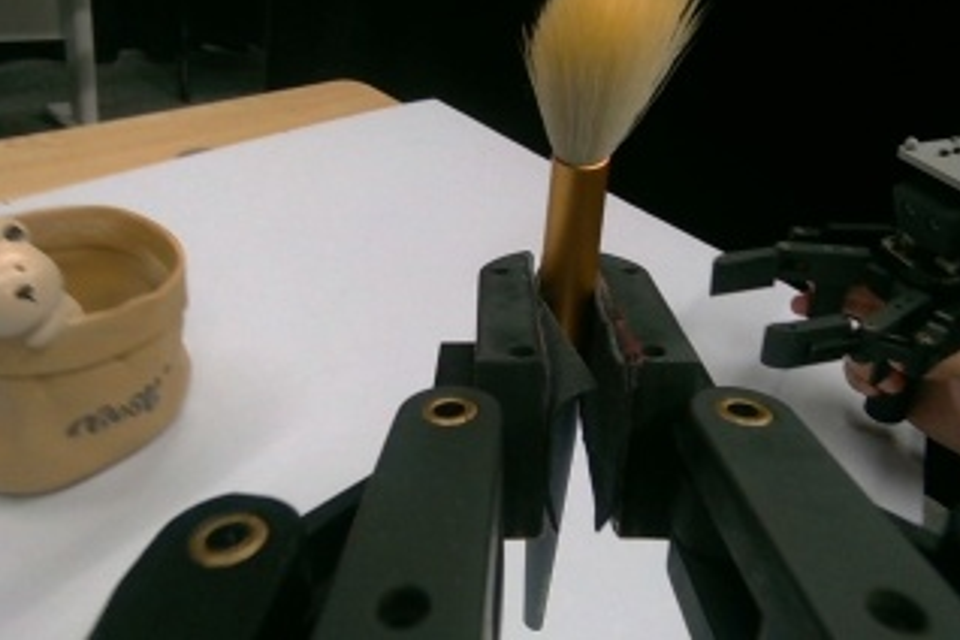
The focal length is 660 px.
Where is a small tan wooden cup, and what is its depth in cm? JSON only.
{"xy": [58, 381], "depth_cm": 21.0}
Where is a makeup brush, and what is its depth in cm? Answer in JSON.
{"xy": [617, 19], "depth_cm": 8.2}
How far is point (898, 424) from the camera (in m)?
0.42
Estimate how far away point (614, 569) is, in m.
0.28
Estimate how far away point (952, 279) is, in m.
0.32
